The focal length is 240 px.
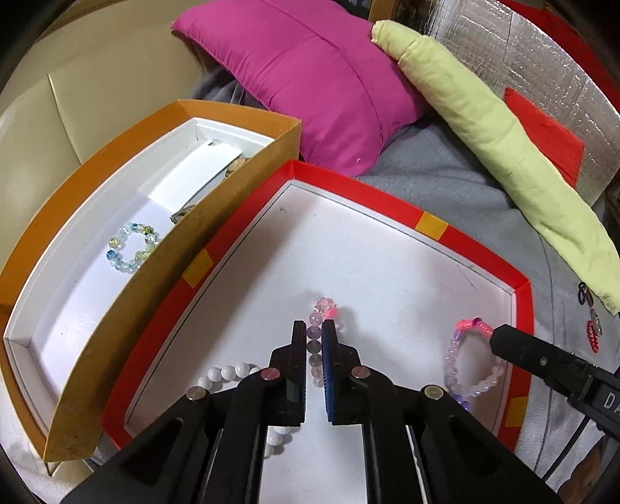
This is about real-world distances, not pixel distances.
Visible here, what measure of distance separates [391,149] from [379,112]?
0.193ft

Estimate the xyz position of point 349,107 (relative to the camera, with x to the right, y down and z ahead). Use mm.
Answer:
(46, -182, 227)

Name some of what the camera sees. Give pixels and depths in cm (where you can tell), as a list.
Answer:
- white bead bracelet (229, 374)
- blue-green bracelet (132, 248)
- red tray (430, 227): 18.8 cm
- orange box (233, 113): 22.1 cm

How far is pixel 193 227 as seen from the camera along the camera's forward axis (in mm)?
141

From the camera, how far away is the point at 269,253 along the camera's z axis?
0.18 m

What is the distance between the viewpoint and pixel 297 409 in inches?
2.67

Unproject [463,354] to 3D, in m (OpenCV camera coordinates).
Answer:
(0.120, 0.069, 0.149)

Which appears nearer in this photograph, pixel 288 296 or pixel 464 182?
pixel 288 296

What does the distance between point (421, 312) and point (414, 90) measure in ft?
1.09

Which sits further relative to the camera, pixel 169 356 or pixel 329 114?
pixel 329 114

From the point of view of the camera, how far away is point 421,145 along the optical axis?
0.30 meters

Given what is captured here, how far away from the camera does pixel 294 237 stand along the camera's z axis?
0.633 feet

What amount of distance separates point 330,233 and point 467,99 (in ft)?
0.95

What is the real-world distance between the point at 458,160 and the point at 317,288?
1.131ft

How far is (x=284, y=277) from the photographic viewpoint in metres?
0.17

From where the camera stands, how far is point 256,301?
164mm

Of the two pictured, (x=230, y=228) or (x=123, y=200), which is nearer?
(x=230, y=228)

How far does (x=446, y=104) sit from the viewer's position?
23.9 cm
